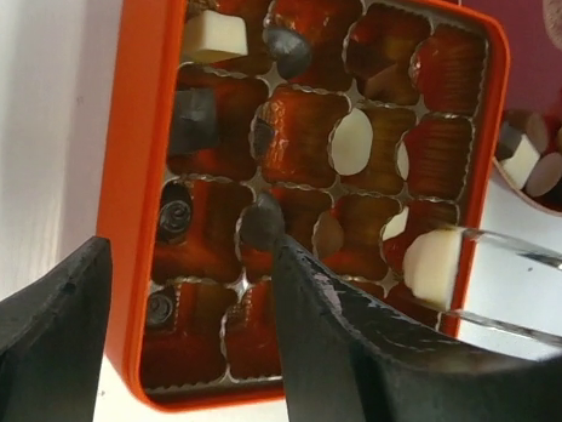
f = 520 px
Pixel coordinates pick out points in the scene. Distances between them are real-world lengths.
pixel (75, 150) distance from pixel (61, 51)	4.2 centimeters.
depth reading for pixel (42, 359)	7.6 centimeters.
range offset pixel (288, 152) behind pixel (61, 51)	5.6 centimeters.
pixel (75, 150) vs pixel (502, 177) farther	Pixel (502, 177).
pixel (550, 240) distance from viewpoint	44.3 centimeters.
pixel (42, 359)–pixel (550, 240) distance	43.9 centimeters.
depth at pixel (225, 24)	20.5 centimeters.
